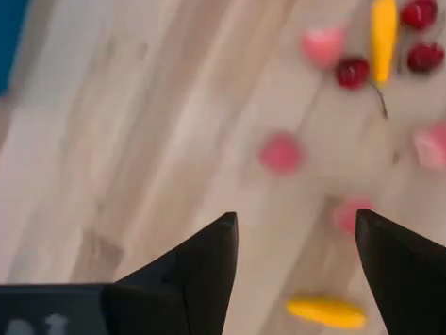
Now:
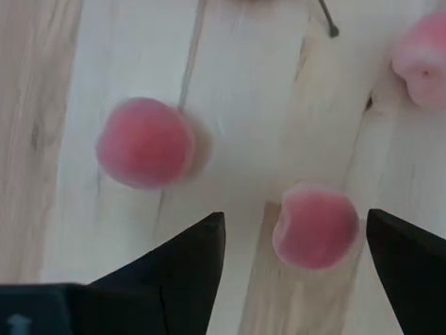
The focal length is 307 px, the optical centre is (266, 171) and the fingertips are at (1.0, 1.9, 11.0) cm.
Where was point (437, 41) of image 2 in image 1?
[433, 138]
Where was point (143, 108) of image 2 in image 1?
[281, 139]
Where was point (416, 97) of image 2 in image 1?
[421, 161]
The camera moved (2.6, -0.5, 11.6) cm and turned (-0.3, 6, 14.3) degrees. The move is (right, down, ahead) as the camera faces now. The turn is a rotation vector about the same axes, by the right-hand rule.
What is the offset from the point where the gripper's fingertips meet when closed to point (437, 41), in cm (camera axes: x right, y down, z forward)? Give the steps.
In image 1: (433, 138)
Lens distortion: small
With the camera's turn undone = (433, 138) rotated by (0.3, -6, -14.3) degrees = (381, 103)
Parallax in y = 103 − 41 = 62 px
Pixels from centre = 103 − 171 = -68 px
Depth = (focal length × move down − pixels from centre × move ahead) ÷ parallax = (307 × (-0.5) − (-68) × 11.6) ÷ 62 = (-153.5 − (-788.8)) ÷ 62 = 635.3 ÷ 62 = 10.2 cm
Right of the camera = (x − centre x) × depth ÷ focal length = (437 − 266) × 10.2 ÷ 307 = 5.7 cm
Down from the camera = (y − centre y) × depth ÷ focal length = (41 − 171) × 10.2 ÷ 307 = -4.3 cm
From the fingertips = (right, down, depth) − fingertips = (5.7, -4.3, 10.2) − (1.0, 1.9, 11.0) = (4.7, -6.2, -0.8) cm
Between the fingers? no
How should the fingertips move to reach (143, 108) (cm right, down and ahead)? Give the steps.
In image 1: (281, 139)
Lens distortion: small
With the camera's turn undone = (281, 139) rotated by (0.3, -6, -14.3) degrees = (241, 139)
Parallax in x = 241 − 143 = 98 px
Pixels from centre = 241 − 266 = -25 px
Depth = (focal length × move right − pixels from centre × move ahead) ÷ parallax = (307 × 2.6 − (-25) × 11.6) ÷ 98 = (798.2 − (-290)) ÷ 98 = 1088.2 ÷ 98 = 11.1 cm
Right of the camera = (x − centre x) × depth ÷ focal length = (143 − 266) × 11.1 ÷ 307 = -4.4 cm
Down from the camera = (y − centre y) × depth ÷ focal length = (108 − 171) × 11.1 ÷ 307 = -2.3 cm
From the fingertips = (right, down, depth) − fingertips = (-4.4, -2.3, 11.1) − (1.0, 1.9, 11.0) = (-5.4, -4.2, 0.1) cm
Between the fingers? no
